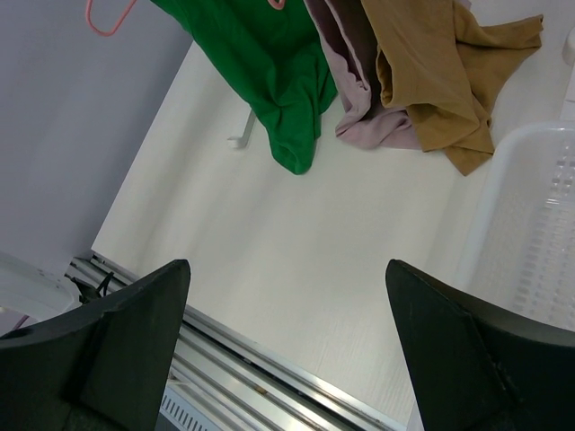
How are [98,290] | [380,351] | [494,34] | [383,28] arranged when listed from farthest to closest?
[98,290], [494,34], [380,351], [383,28]

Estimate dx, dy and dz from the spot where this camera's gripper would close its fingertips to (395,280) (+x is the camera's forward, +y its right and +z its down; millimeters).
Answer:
(-13, 42, 4)

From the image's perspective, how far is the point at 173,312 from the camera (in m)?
0.129

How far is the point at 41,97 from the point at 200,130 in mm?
325

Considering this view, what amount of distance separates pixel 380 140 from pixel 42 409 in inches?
19.66

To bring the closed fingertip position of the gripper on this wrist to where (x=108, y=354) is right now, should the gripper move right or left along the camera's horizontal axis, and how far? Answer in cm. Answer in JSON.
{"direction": "left", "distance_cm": 4.2}

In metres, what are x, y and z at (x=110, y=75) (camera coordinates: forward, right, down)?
(0.809, -0.419, -0.334)

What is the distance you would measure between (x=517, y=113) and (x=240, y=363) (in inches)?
20.06

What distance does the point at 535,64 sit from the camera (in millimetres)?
451

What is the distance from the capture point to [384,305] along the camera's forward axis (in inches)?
17.61

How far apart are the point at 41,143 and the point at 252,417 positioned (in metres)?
0.688

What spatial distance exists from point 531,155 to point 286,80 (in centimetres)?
40.6

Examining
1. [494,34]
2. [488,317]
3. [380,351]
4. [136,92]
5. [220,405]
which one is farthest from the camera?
[136,92]

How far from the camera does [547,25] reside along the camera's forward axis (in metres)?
0.459

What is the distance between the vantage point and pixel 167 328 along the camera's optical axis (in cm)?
12.1

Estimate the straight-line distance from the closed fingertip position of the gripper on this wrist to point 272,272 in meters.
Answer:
0.403

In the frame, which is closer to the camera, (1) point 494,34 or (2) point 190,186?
(1) point 494,34

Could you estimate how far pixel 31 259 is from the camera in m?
0.771

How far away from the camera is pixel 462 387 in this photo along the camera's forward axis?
8.4 centimetres

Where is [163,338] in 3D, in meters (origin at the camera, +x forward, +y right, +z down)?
(0.118, -0.043, 0.040)

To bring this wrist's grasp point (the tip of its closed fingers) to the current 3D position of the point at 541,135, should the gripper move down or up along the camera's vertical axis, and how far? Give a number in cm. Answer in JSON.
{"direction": "up", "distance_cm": 9.9}

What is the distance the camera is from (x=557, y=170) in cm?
35.3

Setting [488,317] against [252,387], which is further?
[252,387]

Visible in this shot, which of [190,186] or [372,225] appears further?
[190,186]

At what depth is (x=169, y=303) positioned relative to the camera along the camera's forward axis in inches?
4.85

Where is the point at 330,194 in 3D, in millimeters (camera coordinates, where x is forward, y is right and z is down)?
(541, 60, -38)

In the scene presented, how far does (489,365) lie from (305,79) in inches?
23.60
